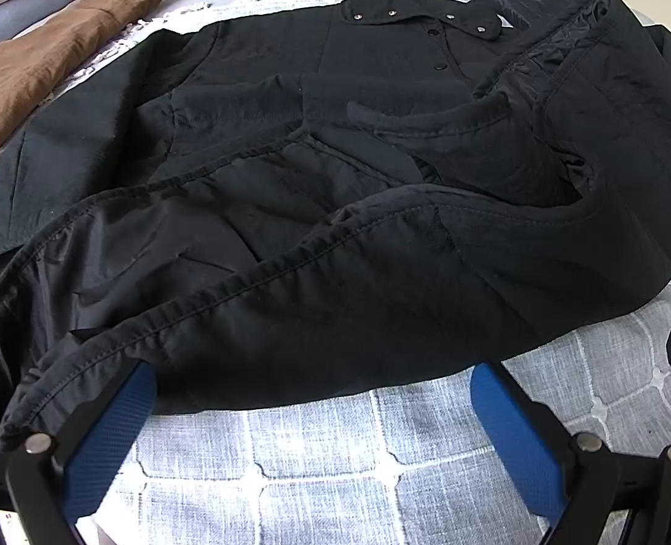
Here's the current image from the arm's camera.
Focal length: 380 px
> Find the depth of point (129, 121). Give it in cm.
Estimated at 32.6 cm.
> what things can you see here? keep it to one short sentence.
a black jacket and some brown fabric lie on a light grey cloth with a grid pattern, with two blue-padded gripper fingers in front.
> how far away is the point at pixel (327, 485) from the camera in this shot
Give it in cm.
18.4 cm or so.
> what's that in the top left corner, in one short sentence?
it's a piece of brown fabric, maybe some clothing.
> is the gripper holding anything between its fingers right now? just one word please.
no
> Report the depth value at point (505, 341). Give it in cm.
About 18.9 cm.
